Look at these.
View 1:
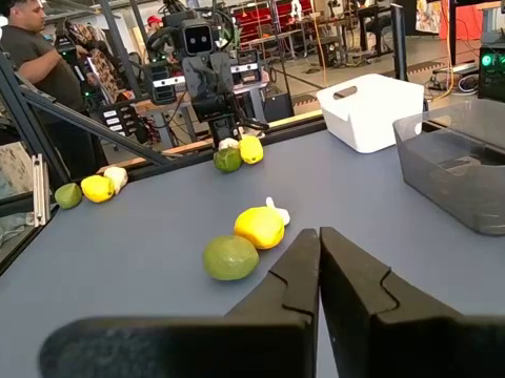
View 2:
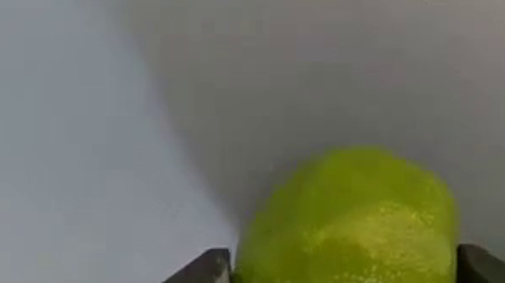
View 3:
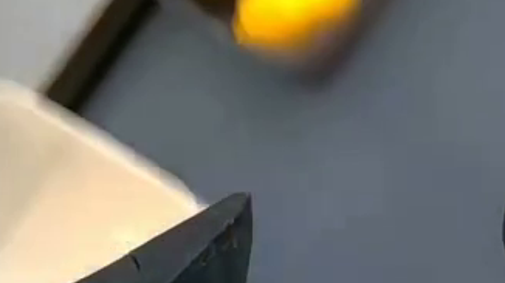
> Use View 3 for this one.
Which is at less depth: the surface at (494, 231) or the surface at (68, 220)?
the surface at (494, 231)
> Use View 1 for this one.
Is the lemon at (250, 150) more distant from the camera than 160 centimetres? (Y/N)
N
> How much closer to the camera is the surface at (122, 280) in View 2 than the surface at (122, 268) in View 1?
31.1 centimetres
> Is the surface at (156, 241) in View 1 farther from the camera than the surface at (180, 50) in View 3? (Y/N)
Y
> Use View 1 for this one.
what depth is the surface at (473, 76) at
359.2 centimetres
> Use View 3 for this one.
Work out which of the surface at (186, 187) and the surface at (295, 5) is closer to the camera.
the surface at (295, 5)
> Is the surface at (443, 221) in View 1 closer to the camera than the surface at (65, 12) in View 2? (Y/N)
N
